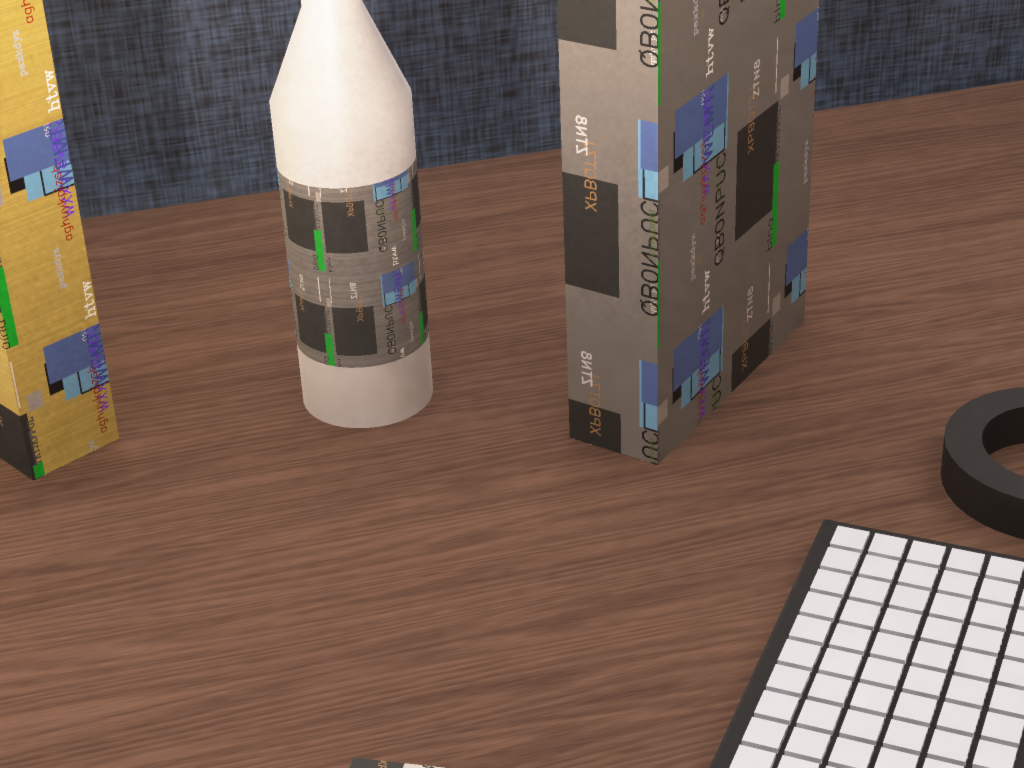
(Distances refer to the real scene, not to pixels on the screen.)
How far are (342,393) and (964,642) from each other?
0.379 meters

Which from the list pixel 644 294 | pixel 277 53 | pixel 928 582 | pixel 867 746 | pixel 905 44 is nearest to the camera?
pixel 867 746

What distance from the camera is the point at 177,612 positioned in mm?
929

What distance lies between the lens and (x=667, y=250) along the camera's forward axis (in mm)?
964

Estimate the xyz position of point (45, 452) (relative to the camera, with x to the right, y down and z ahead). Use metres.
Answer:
(-0.257, 0.038, 1.033)

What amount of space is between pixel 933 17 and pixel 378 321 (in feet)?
2.123

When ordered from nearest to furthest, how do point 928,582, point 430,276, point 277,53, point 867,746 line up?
point 867,746 < point 928,582 < point 430,276 < point 277,53

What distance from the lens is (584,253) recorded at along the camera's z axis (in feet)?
3.223

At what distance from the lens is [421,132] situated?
1407 mm

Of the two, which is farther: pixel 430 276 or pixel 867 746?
pixel 430 276

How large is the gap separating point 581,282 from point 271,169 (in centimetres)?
46.4

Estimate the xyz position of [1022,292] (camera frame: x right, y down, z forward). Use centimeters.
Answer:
(31.9, -5.7, 117.3)

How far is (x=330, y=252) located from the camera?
3.318 ft

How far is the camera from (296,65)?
0.975m

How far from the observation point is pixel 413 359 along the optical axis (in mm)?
1061

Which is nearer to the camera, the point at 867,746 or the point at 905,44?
the point at 867,746

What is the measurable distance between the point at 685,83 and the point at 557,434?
0.733ft

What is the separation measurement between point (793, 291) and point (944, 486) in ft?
0.594

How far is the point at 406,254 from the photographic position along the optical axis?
3.372 ft

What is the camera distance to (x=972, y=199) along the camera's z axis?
4.227 feet

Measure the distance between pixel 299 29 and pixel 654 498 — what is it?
30.8 centimetres

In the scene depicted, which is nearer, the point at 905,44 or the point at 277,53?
the point at 277,53

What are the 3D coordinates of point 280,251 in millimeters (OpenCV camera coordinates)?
(-156, -89, 1262)
